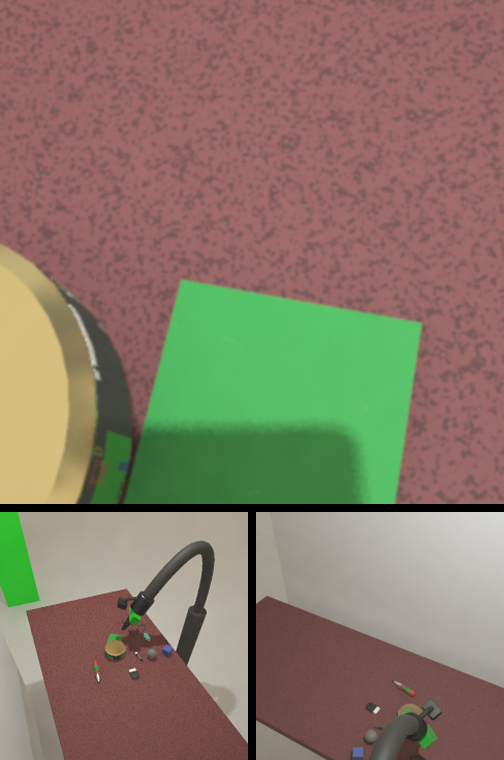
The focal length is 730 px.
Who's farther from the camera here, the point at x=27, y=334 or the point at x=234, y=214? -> point at x=234, y=214
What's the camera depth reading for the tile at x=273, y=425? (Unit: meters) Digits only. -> 0.17
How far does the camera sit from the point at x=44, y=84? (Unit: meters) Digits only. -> 0.21
